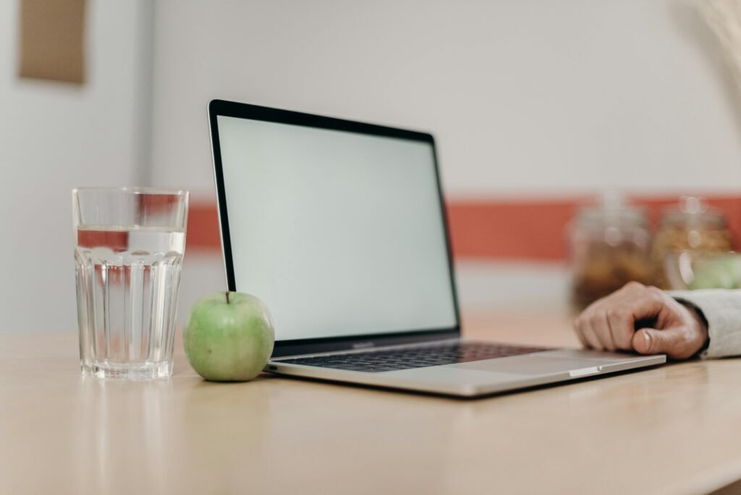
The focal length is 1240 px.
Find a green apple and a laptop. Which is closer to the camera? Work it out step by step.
Green apple: pixel (229, 336), depth ≈ 94.1 cm
Laptop: pixel (360, 259), depth ≈ 117.3 cm
Compare the depths: 94.1 < 117.3
Closer: green apple
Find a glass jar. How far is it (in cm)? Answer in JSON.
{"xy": [608, 249], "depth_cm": 164.5}
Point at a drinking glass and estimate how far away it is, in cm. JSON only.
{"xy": [128, 278], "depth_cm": 97.6}
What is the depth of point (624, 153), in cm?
185.8
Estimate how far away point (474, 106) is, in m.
2.043
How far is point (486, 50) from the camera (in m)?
2.016
